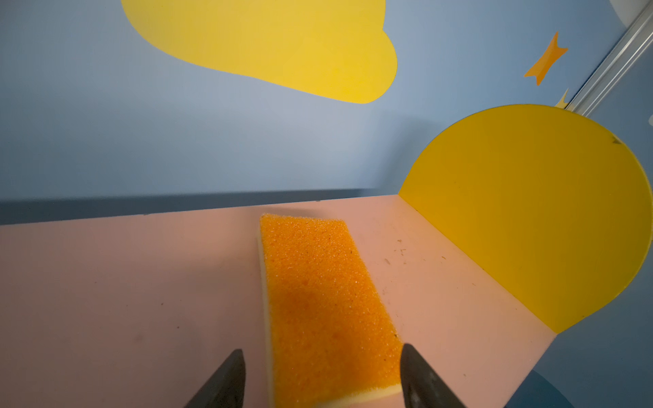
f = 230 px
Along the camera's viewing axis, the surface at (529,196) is 19.8 cm out.
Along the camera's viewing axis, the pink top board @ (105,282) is 12.3 cm out.
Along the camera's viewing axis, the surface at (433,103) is 31.7 cm out.
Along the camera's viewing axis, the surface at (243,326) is 12.8 cm out.
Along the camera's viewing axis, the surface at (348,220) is 23.2 cm out.
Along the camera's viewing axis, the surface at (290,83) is 22.7 cm out.
